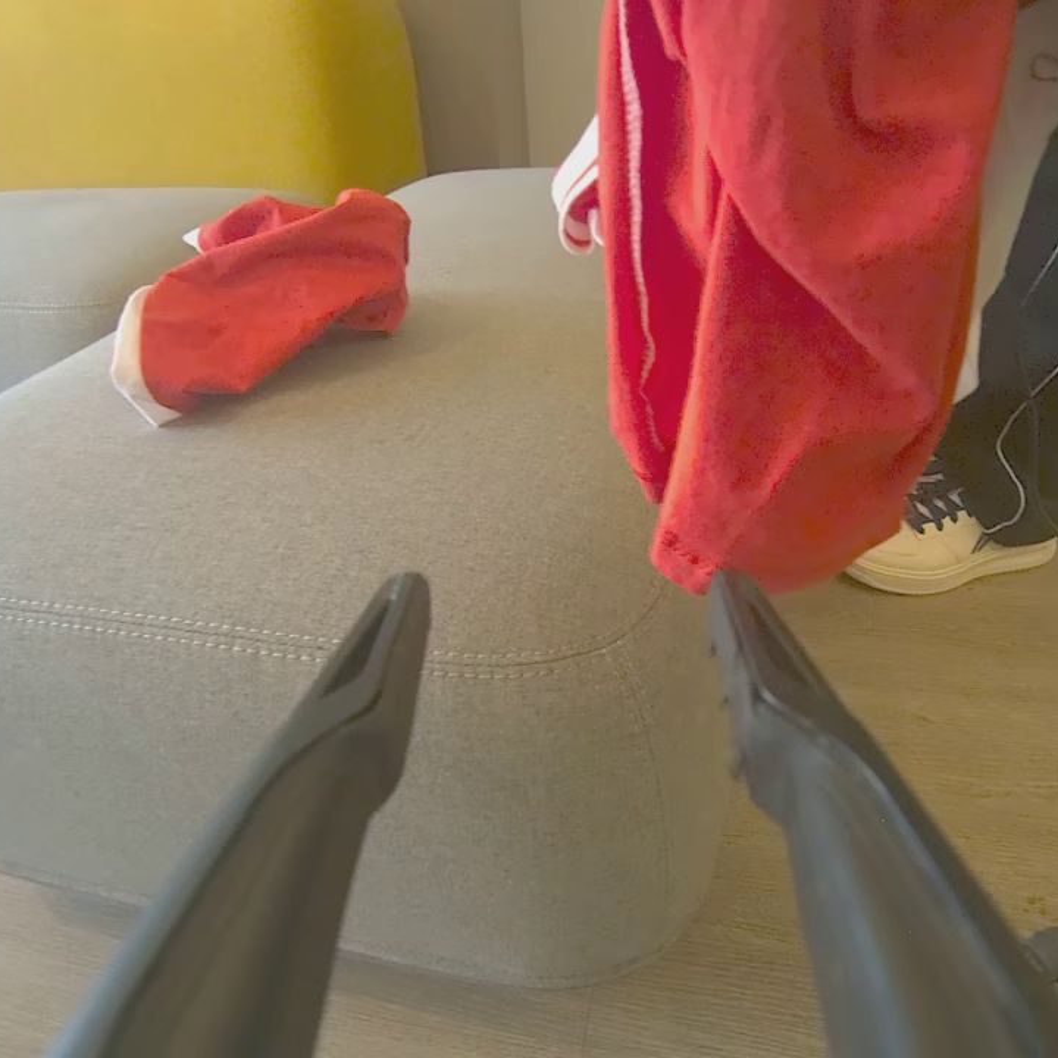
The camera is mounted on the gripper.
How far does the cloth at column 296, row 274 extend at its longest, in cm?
Around 18.7 centimeters.
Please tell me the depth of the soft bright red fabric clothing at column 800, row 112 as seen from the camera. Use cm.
Around 13.5 centimeters.
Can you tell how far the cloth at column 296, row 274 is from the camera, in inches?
Around 17.5 inches.
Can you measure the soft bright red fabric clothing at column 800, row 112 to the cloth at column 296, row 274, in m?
Around 0.386 meters.
